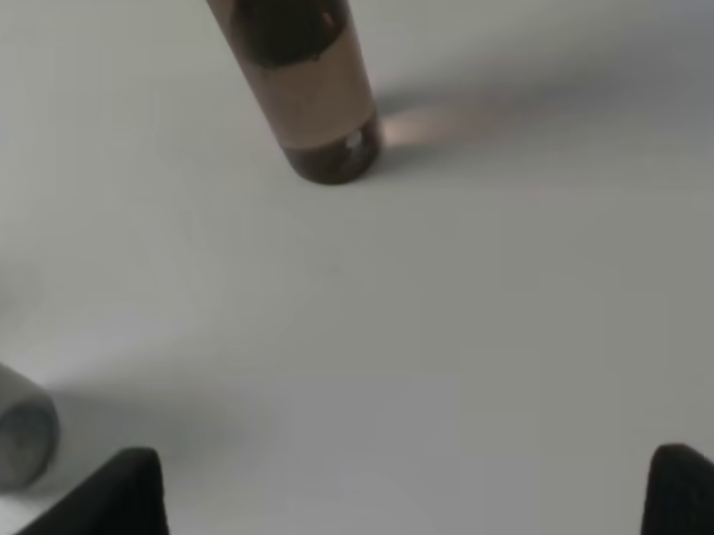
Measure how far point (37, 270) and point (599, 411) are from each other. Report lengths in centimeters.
36.1
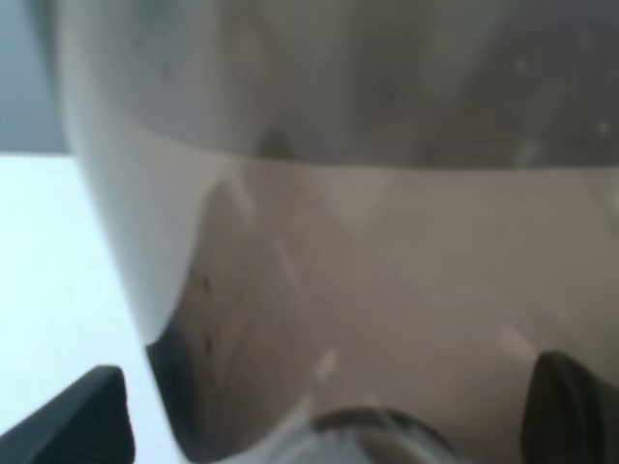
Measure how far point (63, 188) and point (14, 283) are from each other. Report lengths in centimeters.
7.7
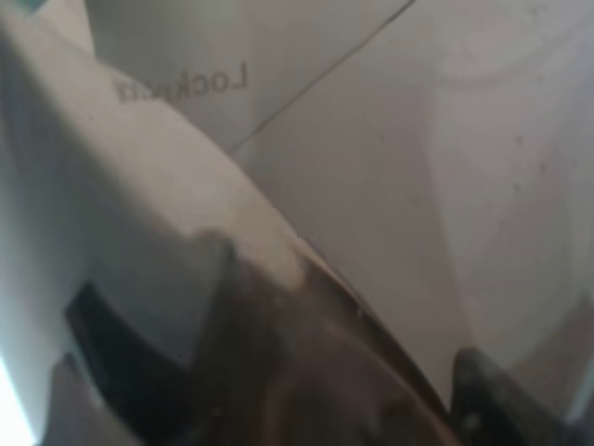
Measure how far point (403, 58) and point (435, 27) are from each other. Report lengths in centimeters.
3.1
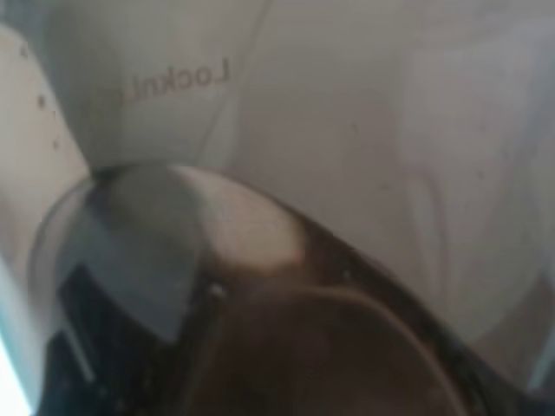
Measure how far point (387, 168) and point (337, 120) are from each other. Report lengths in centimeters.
4.5
